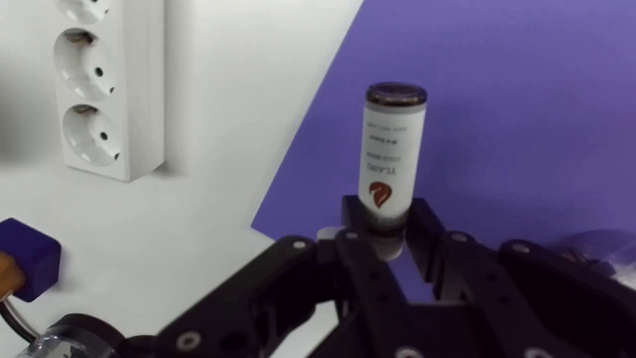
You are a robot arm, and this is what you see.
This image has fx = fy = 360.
- Where in the image do you see the white power strip, and how far from the camera (in mm)?
- (144,89), 225 mm
- Camera distance of the small white bottle?
- The camera is 143 mm from the small white bottle.
- distance from camera to the blue mat at (516,84)?
- Estimated at 199 mm.
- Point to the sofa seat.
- I'd need a view that shows the sofa seat, and this one doesn't.
